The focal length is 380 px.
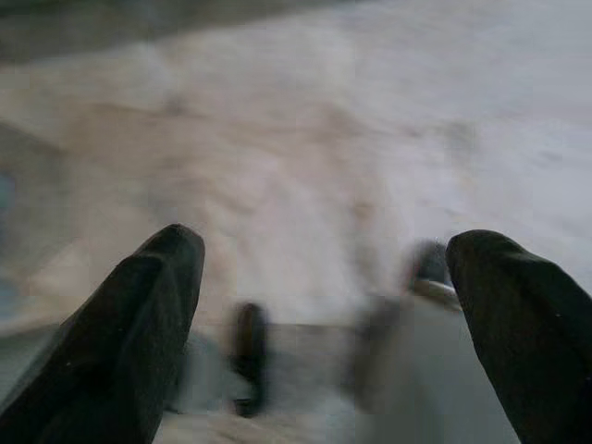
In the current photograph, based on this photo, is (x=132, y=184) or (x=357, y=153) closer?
(x=357, y=153)

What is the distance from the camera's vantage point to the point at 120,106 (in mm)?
833

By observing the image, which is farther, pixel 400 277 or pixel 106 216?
pixel 106 216

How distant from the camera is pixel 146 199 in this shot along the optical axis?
0.799 m

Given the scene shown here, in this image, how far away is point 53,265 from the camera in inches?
34.25

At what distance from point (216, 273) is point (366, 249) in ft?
0.941

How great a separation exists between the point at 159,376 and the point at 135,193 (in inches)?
31.83

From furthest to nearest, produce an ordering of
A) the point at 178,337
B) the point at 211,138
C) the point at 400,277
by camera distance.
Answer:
the point at 211,138 → the point at 400,277 → the point at 178,337

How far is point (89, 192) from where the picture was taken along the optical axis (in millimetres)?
846

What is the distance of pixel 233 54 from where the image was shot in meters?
0.774

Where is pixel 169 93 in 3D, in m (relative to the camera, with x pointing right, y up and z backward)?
(-0.271, 0.268, -0.801)

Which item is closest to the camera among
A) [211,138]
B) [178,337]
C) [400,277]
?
[178,337]

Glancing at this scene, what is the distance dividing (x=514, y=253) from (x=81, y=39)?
1056mm

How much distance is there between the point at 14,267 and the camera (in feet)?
2.978

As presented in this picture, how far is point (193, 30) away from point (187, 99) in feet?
0.496

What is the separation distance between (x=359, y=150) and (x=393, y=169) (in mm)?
67

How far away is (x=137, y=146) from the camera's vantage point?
81.5cm

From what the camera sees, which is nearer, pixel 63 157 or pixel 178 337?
pixel 178 337

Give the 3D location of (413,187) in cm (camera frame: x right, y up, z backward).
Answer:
(19.1, 5.2, -60.9)

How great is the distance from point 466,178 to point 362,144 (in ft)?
0.573

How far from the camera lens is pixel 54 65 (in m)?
0.896

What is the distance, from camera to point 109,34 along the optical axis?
2.795 feet

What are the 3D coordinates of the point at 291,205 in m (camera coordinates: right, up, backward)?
(-0.008, 0.024, -0.673)
